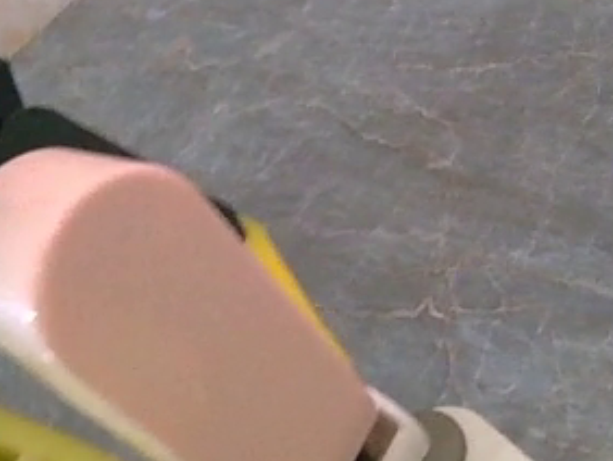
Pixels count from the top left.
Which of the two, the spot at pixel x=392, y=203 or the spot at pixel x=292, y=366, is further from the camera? spot at pixel x=392, y=203
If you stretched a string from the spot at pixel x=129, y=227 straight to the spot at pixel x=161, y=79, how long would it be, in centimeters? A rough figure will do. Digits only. 43
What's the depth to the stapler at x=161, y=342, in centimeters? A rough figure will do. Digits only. 9
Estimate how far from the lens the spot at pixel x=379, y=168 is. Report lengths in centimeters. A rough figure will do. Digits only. 36
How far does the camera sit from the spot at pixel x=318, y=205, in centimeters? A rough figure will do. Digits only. 36
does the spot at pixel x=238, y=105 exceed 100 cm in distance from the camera No
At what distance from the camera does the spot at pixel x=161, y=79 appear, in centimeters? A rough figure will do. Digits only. 50
